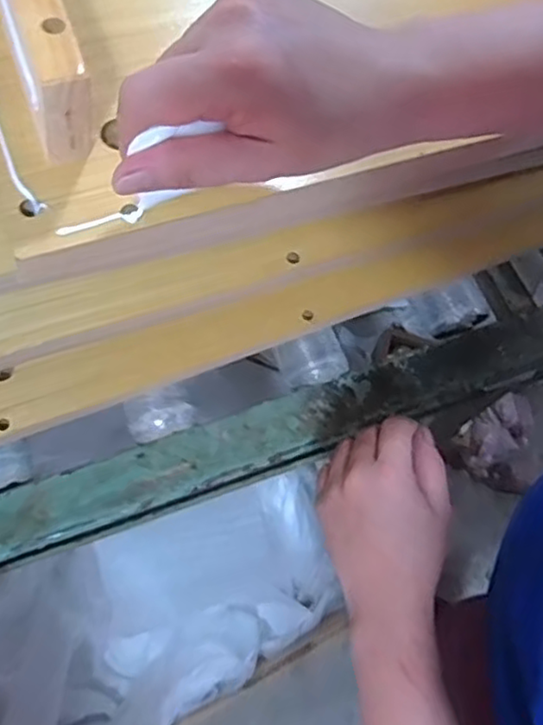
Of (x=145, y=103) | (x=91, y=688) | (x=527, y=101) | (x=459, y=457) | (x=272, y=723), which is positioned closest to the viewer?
(x=145, y=103)

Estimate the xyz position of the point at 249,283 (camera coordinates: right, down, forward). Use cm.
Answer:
(-1.8, -6.3, 49.8)

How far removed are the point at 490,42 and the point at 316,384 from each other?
384 millimetres

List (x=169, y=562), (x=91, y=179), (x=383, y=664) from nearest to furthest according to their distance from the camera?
(x=91, y=179) < (x=383, y=664) < (x=169, y=562)

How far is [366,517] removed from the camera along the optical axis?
0.436m

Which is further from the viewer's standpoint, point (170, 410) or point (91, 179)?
point (170, 410)

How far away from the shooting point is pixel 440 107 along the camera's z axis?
24.7 cm

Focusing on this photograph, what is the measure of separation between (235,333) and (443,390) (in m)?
0.192

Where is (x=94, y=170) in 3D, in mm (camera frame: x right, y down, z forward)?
(-84, -91, 290)

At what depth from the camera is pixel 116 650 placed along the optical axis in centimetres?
77.9

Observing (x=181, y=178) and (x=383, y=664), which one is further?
(x=383, y=664)

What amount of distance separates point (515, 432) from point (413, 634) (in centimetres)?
99.3

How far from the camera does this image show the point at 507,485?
1.319m

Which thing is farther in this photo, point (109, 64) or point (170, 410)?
point (170, 410)

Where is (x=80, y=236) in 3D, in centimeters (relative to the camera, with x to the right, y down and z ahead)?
(-8.6, -5.7, 27.8)

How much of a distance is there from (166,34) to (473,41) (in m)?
0.169

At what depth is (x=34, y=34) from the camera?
0.241 meters

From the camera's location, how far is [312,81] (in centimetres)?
21.9

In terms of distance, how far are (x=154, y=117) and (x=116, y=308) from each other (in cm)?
26.2

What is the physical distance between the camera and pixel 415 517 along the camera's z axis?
43.2cm

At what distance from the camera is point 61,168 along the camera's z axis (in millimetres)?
285

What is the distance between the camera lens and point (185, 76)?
208 millimetres

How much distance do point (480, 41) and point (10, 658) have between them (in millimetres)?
807
